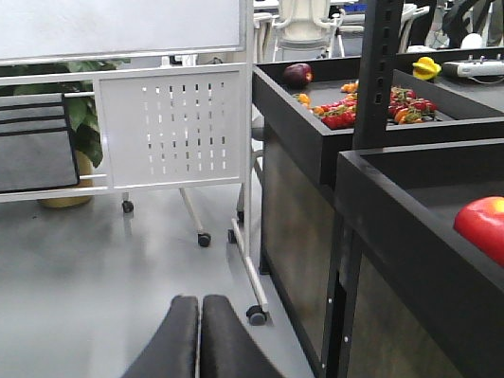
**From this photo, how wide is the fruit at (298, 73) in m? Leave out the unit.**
0.09

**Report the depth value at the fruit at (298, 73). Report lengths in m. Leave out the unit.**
1.44

